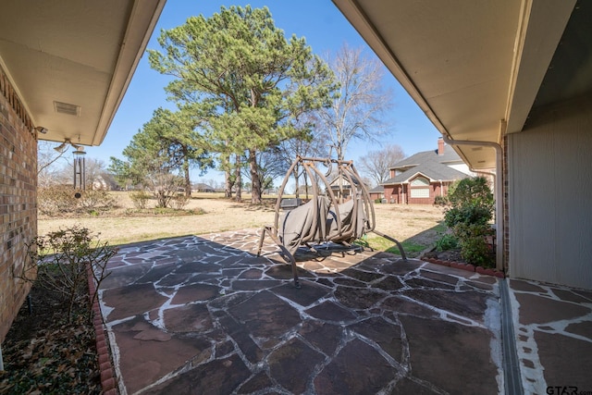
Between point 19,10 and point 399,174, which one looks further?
point 399,174

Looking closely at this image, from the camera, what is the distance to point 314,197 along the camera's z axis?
3.79m

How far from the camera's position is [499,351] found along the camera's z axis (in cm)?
194

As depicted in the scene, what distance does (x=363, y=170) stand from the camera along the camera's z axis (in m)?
39.6

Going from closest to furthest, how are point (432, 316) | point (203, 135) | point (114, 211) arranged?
point (432, 316) < point (114, 211) < point (203, 135)

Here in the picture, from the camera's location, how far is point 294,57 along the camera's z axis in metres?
14.4

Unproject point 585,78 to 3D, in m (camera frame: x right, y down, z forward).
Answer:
(3.21, -1.32, 2.58)

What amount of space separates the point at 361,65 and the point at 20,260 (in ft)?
64.2

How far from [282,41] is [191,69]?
607 centimetres

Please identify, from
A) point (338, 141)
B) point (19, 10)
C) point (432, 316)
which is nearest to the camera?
point (19, 10)

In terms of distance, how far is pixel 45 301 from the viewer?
9.59 ft

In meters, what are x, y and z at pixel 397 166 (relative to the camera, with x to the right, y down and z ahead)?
(13.30, -4.13, 30.58)

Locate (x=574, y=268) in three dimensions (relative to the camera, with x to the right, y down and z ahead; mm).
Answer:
(3708, 947, 3096)

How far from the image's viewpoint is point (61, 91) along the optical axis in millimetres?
2541

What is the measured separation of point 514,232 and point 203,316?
442 centimetres

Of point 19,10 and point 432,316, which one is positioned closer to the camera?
point 19,10

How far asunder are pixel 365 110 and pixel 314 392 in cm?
1984

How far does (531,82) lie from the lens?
202 centimetres

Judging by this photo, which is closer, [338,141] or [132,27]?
[132,27]

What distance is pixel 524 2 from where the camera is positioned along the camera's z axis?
141cm

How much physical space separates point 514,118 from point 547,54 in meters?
1.62

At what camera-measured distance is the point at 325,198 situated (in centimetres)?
409

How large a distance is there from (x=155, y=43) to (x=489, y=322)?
20125 millimetres
